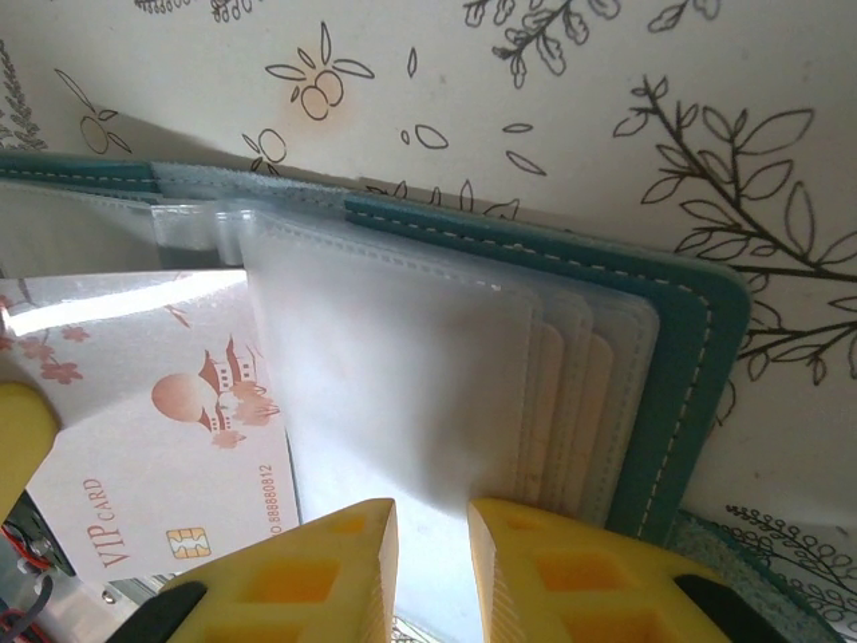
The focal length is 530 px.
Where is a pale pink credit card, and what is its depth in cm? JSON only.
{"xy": [165, 476], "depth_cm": 11.2}
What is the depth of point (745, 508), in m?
0.07
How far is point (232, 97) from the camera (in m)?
0.09
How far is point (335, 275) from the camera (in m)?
0.08
